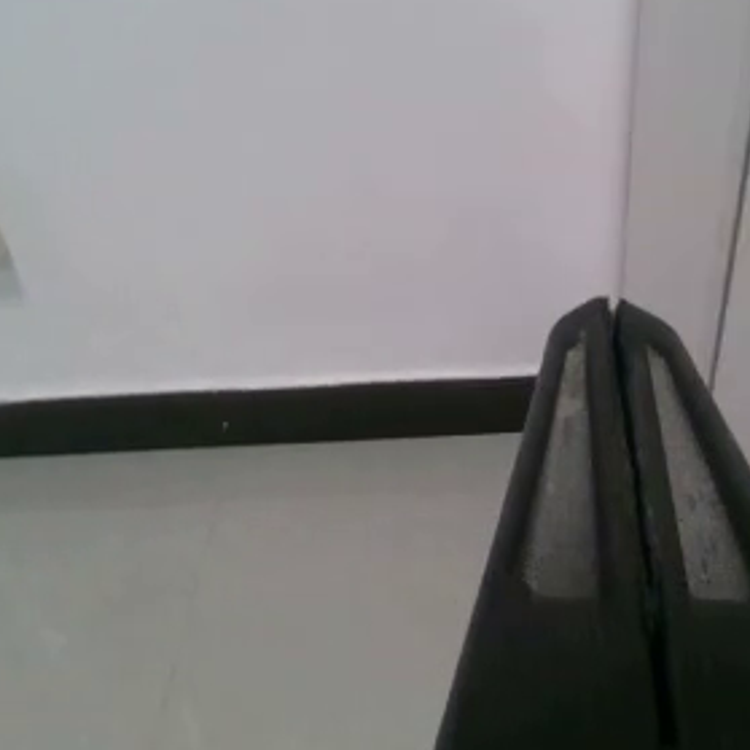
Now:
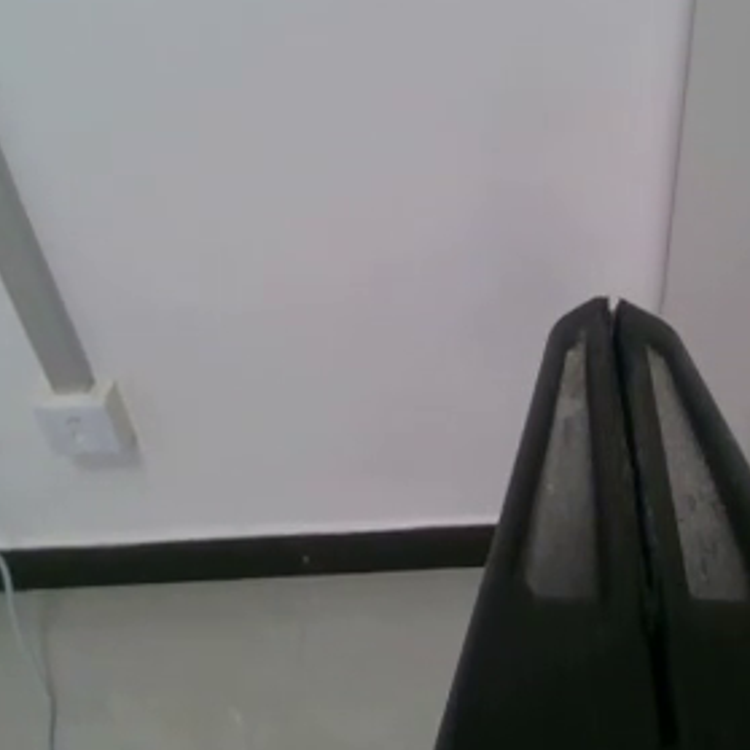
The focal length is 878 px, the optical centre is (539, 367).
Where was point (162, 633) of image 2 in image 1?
[49, 506]
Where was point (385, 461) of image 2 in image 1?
[309, 291]
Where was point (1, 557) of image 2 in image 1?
out of view
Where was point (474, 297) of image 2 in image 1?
[403, 61]
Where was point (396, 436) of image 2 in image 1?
[320, 257]
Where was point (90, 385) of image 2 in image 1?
out of view
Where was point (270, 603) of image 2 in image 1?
[179, 474]
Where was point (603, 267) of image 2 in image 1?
[557, 21]
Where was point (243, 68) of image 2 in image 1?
out of view
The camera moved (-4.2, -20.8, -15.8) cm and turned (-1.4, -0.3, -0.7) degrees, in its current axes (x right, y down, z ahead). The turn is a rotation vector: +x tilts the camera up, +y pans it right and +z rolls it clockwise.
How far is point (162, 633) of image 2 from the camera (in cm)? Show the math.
Match in image 1: (49, 506)
Lens distortion: small
With the camera's turn undone = (49, 506) rotated by (1.4, 0.3, 0.7) degrees = (55, 478)
Shift in y = 478 − 633 = -155 px
Pixels from centre = 478 − 367 = 111 px
Depth = (focal length × move down − pixels from centre × move ahead) / shift = (878 × (-20.8) − 111 × (-15.8)) / (-155) = (-18262.4 − (-1753.8)) / (-155) = -16508.6 / (-155) = 106.5 cm
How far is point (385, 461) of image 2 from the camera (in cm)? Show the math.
Match in image 1: (309, 291)
Lens distortion: small
With the camera's turn undone = (309, 291) rotated by (1.4, 0.3, 0.7) degrees = (314, 267)
Shift in y = 267 − 461 = -194 px
Pixels from centre = 267 − 367 = -100 px
Depth = (focal length × move down − pixels from centre × move ahead) / shift = (878 × (-20.8) − (-100) × (-15.8)) / (-194) = (-18262.4 − 1580) / (-194) = -19842.4 / (-194) = 102.3 cm
